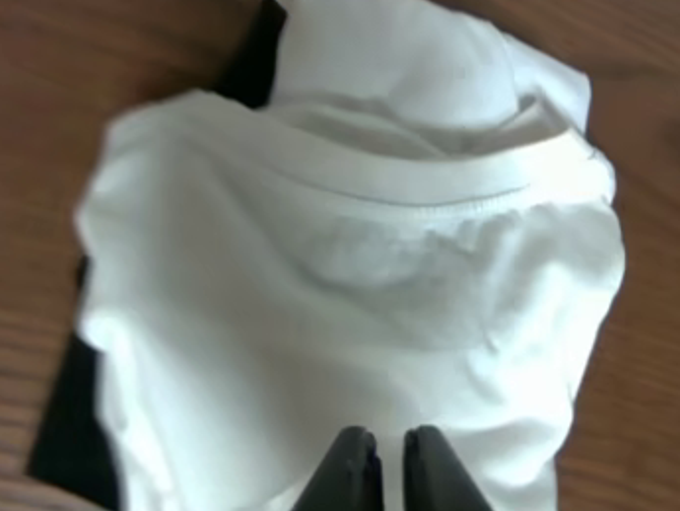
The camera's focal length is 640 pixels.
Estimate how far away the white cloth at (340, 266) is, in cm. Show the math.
Physical span ≈ 19.5 cm
Endpoints: (83, 245), (615, 289)
Span in the image = √((615 − 83)² + (289 − 245)²) = 534 px
Distance from the camera = focal length × physical span ÷ span in the image = 640 × 19.5 ÷ 534 = 23.4 cm
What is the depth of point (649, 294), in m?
0.346
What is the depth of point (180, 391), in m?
0.201
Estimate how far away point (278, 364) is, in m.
0.216
